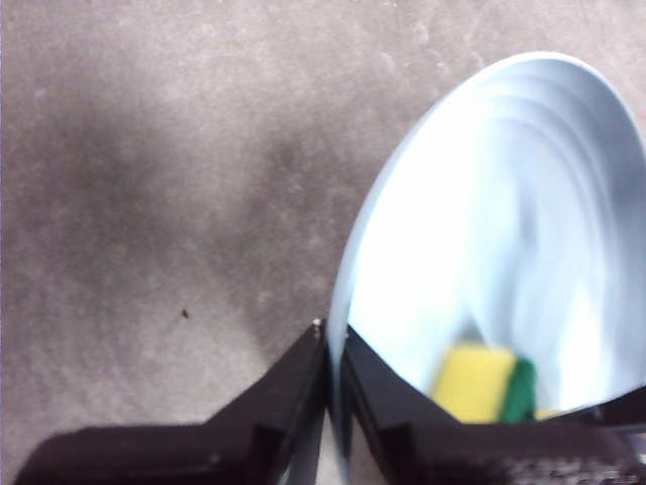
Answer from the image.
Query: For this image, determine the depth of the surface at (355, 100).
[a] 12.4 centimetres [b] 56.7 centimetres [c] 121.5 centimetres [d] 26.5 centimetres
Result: d
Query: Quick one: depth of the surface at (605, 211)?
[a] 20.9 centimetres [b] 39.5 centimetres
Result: a
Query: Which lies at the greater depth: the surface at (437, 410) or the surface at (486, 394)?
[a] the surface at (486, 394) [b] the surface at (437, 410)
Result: a
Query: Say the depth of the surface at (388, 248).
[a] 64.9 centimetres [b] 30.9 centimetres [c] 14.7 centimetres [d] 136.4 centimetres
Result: c
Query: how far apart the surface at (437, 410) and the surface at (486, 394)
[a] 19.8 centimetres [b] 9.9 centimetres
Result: b
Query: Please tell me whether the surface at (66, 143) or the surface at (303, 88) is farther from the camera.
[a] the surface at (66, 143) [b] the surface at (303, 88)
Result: b
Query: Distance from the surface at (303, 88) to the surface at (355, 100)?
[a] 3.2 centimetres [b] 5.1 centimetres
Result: a
